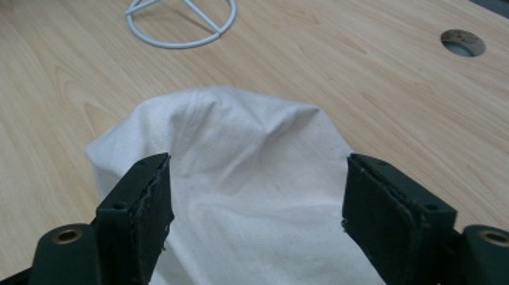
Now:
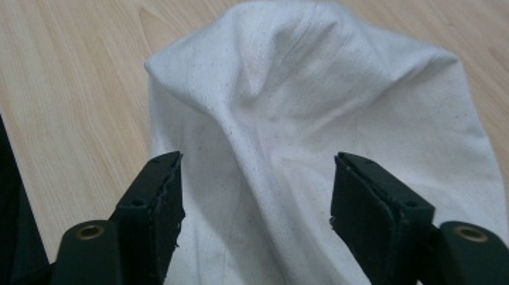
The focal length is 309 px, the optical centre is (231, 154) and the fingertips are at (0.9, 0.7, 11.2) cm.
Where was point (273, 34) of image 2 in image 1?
[170, 118]
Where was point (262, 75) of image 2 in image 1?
[167, 147]
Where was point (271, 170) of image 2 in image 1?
[186, 214]
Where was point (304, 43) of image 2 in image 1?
[195, 119]
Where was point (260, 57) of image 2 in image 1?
[163, 134]
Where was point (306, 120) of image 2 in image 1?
[215, 172]
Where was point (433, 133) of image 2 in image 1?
[320, 163]
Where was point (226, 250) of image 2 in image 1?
out of view
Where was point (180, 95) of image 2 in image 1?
[107, 171]
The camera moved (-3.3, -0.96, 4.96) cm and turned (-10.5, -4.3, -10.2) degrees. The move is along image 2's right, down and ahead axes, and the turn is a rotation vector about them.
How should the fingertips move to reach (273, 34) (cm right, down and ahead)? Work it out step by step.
Match in image 1: (170, 118)
Lens distortion: small
Without the rotation = (170, 118) rotated by (10.5, 4.3, 10.2) degrees = (204, 51)
Parallax in x = 204 - 273 = -69 px
Pixels from centre = 204 - 231 = -27 px
Depth = (focal length * move right - pixels from centre * move ahead) / parallax = (309 * (-3.3) - (-27) * 4.96) / (-69) = (-1019.7 - (-133.92)) / (-69) = -885.78 / (-69) = 12.8 cm
Right of the camera = (x - centre x) * depth / focal length = (273 - 231) * 12.8 / 309 = 1.7 cm
Down from the camera = (y - centre y) * depth / focal length = (34 - 154) * 12.8 / 309 = -5.0 cm
Offset = (right, down, depth) - fingertips = (1.7, -5.0, 12.8) - (0.9, 0.7, 11.2) = (0.8, -5.7, 1.6) cm
Between the fingers? no
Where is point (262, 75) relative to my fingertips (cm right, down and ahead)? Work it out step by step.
Match in image 1: (167, 147)
Lens distortion: small
Without the rotation = (167, 147) rotated by (10.5, 4.3, 10.2) degrees = (197, 81)
Parallax in x = 197 - 262 = -65 px
Pixels from centre = 197 - 231 = -34 px
Depth = (focal length * move right - pixels from centre * move ahead) / parallax = (309 * (-3.3) - (-34) * 4.96) / (-65) = (-1019.7 - (-168.64)) / (-65) = -851.06 / (-65) = 13.1 cm
Right of the camera = (x - centre x) * depth / focal length = (262 - 231) * 13.1 / 309 = 1.3 cm
Down from the camera = (y - centre y) * depth / focal length = (75 - 154) * 13.1 / 309 = -3.3 cm
Offset = (right, down, depth) - fingertips = (1.3, -3.3, 13.1) - (0.9, 0.7, 11.2) = (0.4, -4.0, 1.9) cm
Between the fingers? no
